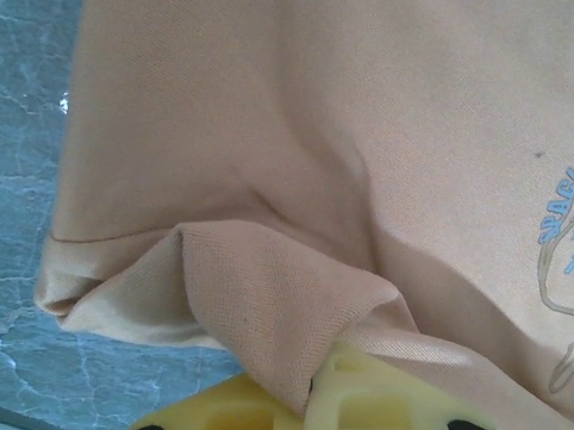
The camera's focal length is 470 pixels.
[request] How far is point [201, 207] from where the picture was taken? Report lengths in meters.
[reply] 0.107 meters
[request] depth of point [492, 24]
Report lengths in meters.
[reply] 0.100 meters
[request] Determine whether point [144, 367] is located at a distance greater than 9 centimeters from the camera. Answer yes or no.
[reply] Yes
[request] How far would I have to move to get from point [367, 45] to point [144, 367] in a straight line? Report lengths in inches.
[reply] 4.3 inches
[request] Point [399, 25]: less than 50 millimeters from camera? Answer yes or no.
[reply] No
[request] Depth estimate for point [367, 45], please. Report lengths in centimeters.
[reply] 9.8 centimeters
